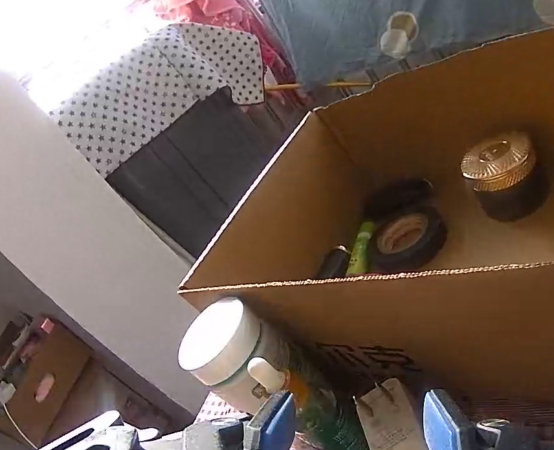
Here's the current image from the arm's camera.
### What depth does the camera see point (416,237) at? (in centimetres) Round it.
35 cm

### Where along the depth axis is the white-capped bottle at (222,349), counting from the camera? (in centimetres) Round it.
23 cm

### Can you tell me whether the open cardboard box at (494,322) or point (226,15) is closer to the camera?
the open cardboard box at (494,322)

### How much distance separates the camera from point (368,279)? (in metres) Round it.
0.18 m

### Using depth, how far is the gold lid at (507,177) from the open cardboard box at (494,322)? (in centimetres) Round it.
15 cm

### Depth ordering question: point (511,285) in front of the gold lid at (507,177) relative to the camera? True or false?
true

